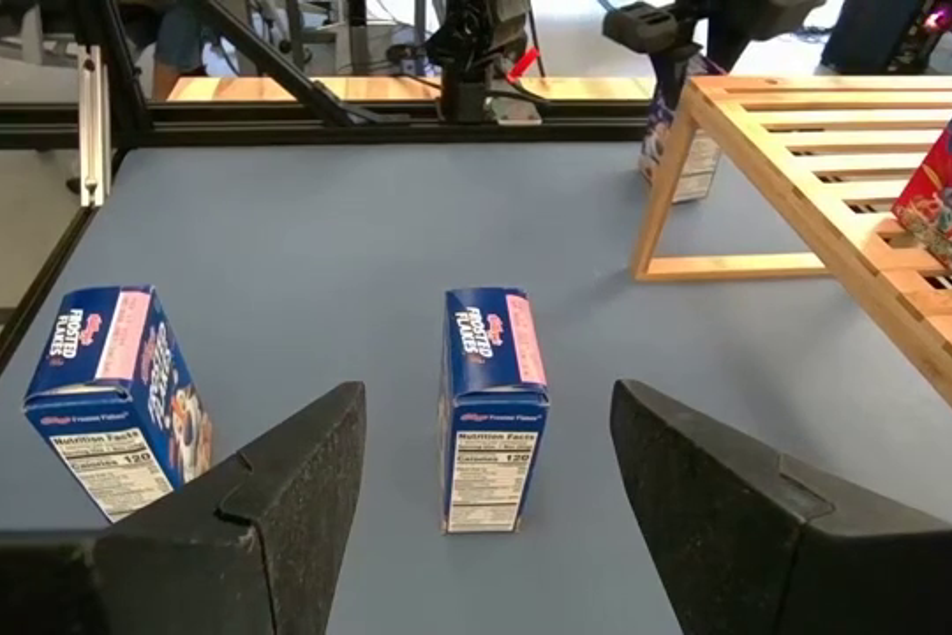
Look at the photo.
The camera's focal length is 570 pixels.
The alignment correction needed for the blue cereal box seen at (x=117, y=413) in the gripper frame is 0.150 m to the left and 0.069 m down.
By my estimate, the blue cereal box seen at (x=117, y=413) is 0.241 m from the camera.
